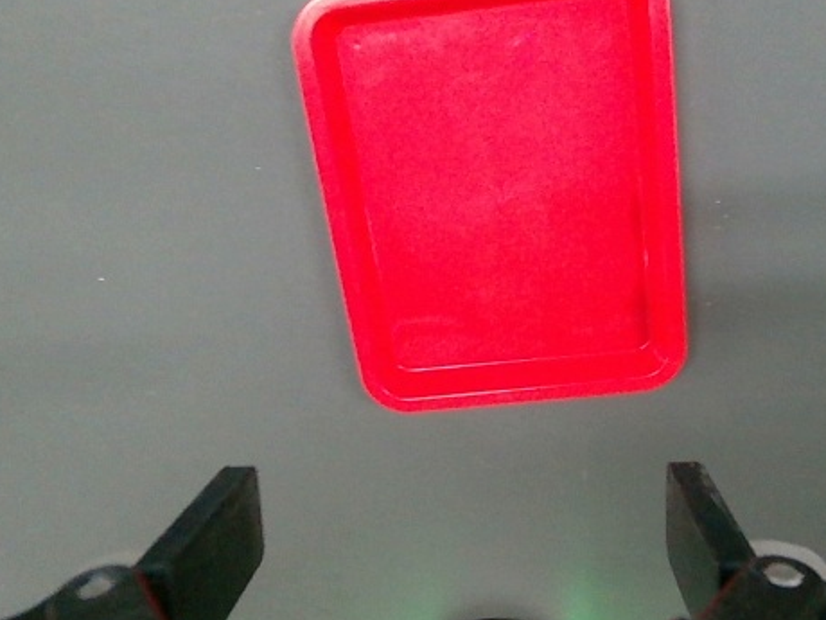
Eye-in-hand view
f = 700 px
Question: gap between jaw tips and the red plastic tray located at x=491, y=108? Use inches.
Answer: 15.8

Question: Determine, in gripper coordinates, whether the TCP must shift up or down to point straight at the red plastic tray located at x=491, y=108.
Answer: up

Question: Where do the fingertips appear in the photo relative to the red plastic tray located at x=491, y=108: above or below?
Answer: below

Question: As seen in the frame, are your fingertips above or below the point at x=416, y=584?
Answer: above

